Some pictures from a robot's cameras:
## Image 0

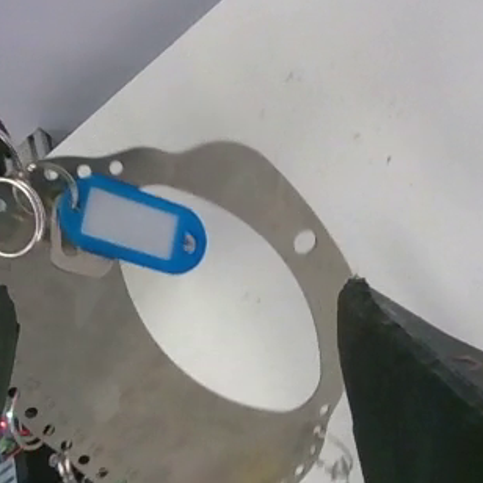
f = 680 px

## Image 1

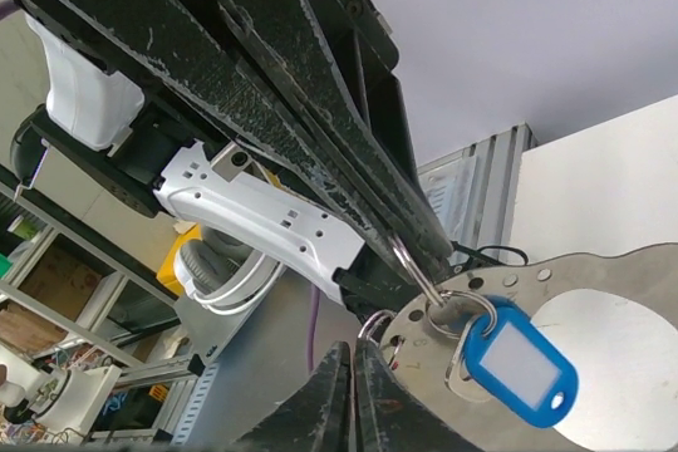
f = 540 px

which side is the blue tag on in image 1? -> Right
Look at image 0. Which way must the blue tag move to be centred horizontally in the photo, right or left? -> Right
